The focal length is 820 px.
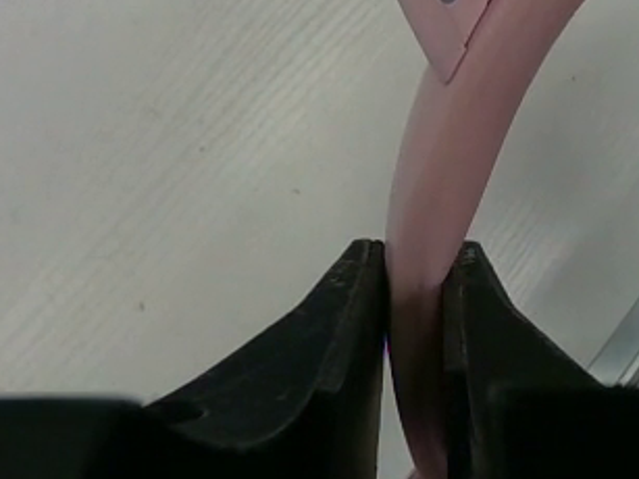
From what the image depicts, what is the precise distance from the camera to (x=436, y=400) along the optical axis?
130mm

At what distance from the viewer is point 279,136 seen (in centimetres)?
34.0

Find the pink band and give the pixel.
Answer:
(473,55)

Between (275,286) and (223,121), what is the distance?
70 millimetres

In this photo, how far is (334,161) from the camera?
1.116 feet

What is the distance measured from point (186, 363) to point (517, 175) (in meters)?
0.156

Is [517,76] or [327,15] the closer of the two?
[517,76]

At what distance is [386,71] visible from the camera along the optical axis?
33.9 cm

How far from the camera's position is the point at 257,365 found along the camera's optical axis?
92mm

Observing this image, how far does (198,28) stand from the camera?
1.115ft

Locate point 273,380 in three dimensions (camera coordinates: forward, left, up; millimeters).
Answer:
(87, 4, -14)

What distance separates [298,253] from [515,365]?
0.256 metres

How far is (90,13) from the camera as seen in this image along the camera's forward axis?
0.340 meters

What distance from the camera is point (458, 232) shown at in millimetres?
120

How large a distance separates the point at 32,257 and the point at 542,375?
29.2 cm

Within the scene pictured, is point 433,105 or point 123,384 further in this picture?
point 123,384

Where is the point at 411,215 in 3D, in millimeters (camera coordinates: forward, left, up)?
(119, -14, 4)
